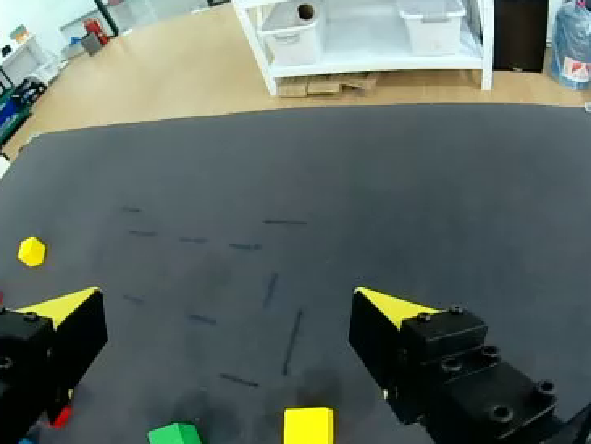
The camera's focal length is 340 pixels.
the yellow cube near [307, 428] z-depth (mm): 206
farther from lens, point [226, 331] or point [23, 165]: point [23, 165]
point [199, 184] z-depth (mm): 414
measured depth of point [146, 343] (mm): 304
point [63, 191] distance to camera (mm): 497
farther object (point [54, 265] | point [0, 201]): point [0, 201]
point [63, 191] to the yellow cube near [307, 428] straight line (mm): 541
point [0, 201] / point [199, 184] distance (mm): 545
